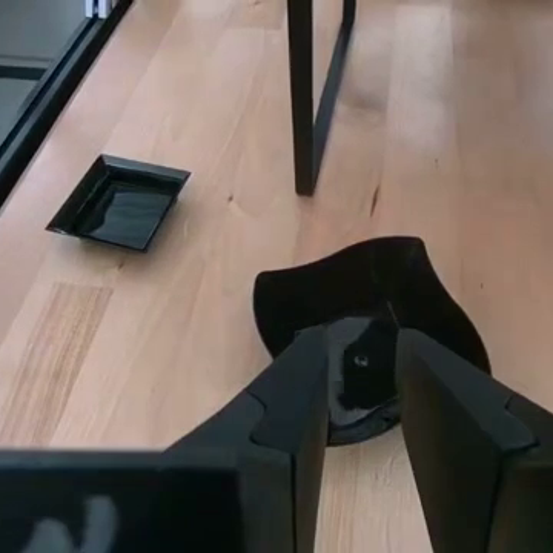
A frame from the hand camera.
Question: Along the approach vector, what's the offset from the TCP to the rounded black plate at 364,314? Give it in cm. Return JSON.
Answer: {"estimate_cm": 11.0}

